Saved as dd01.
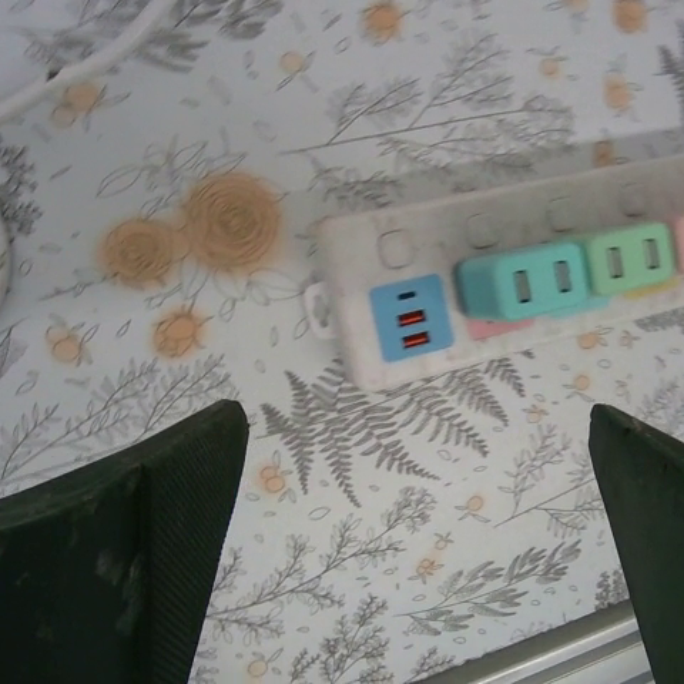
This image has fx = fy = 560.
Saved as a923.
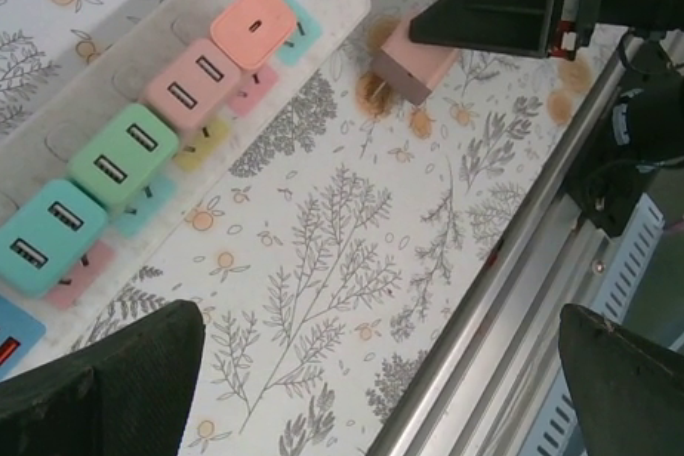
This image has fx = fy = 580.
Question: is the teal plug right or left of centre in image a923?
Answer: Left

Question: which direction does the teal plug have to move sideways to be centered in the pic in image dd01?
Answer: Left

